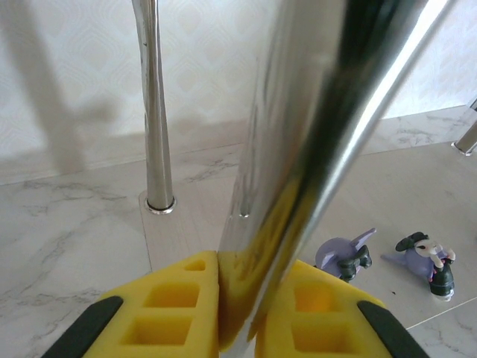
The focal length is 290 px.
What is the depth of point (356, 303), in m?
0.061
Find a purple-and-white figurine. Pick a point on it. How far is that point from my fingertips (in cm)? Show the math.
Where the fingertips would meet: pixel (240, 268), depth ≈ 9.5 cm
Purple-and-white figurine: pixel (340, 256), depth ≈ 22.3 cm
Forward = object depth - fingertip depth = 22.3 - 9.5 = 12.8 cm
Right of the fingertips ≈ 7.8 cm
Down from the fingertips ≈ 3.1 cm
Total distance = sqrt(forward^2 + right^2 + down^2) = sqrt(12.8^2 + 7.8^2 + 3.1^2) = 15.3 cm
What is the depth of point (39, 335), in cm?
25.4
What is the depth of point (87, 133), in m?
0.351
